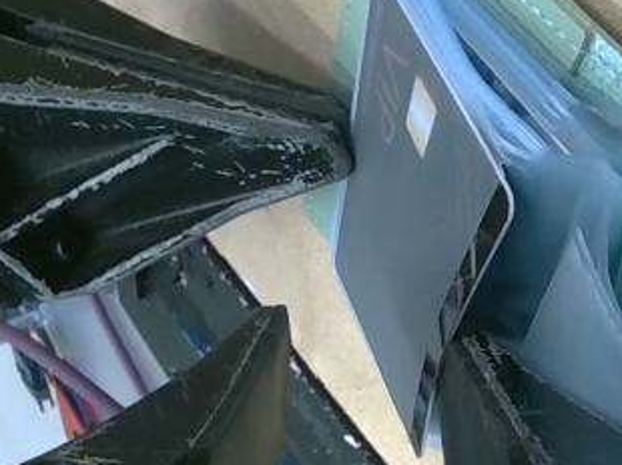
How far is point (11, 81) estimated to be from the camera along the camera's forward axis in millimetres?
149

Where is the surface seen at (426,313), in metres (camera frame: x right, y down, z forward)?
(0.021, 0.015, 0.143)

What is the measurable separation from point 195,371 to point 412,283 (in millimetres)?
54

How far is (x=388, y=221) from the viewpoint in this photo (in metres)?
0.154

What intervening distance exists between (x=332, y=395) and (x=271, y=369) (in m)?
0.140

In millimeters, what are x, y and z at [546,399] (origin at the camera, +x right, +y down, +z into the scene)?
(29, 21, 95)

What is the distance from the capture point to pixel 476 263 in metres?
0.118

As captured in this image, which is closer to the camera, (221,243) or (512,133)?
(512,133)

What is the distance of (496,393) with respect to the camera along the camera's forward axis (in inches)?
3.77

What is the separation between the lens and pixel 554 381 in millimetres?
111

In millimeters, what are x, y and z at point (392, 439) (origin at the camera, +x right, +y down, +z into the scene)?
(23, 59, 226)

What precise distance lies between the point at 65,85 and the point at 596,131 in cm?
9.9

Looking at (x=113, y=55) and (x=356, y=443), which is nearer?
(x=113, y=55)

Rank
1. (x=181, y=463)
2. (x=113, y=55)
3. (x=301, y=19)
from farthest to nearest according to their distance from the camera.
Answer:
(x=301, y=19) > (x=113, y=55) > (x=181, y=463)

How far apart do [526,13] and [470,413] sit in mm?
58

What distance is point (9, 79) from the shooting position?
149 mm

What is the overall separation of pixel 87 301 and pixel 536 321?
449mm

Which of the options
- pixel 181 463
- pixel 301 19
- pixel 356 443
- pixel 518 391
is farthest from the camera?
pixel 356 443

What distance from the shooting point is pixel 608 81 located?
0.105 metres

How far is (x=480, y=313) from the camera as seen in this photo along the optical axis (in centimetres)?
12.4

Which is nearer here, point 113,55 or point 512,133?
point 512,133

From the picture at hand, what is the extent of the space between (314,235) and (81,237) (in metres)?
0.063

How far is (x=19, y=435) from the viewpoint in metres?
2.608
